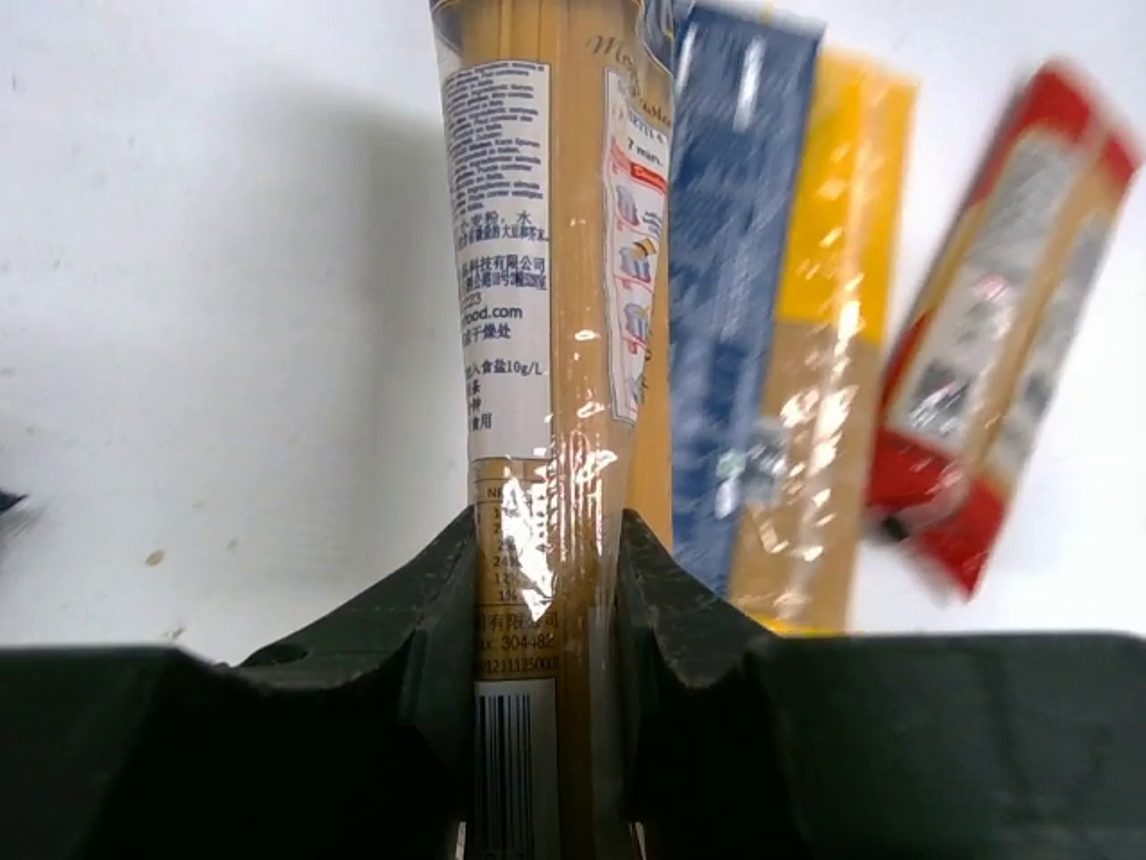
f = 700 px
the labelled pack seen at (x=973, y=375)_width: 7.9 centimetres
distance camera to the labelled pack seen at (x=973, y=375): 33.2 centimetres
